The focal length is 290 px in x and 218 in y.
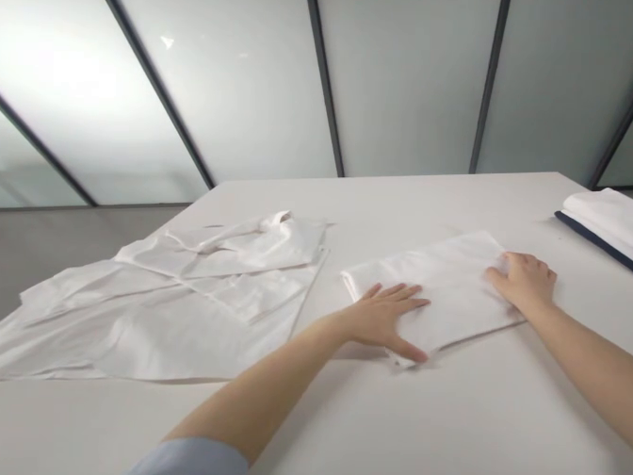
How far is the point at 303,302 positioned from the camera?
520mm

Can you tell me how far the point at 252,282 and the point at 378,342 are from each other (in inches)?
11.65

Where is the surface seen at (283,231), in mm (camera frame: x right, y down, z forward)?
(-63, -19, 663)

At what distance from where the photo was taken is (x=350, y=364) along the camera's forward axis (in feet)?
1.318

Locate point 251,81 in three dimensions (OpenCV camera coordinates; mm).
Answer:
(-382, -1279, 1900)

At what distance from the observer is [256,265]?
617 millimetres

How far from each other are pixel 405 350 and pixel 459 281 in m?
0.186

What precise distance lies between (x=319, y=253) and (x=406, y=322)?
0.893ft

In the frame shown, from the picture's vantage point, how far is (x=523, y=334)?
1.221 feet

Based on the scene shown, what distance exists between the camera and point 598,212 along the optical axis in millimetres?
488

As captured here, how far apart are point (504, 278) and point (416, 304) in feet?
0.508

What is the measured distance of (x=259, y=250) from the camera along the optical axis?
0.632m

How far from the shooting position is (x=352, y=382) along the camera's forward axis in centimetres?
37.9

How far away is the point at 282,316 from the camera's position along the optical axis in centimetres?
50.1

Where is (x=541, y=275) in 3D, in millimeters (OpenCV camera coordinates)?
(364, 85, 410)

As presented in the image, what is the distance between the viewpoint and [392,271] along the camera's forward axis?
0.518 metres

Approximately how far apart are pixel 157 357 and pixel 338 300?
25.7cm

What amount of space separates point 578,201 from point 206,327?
30.61 inches
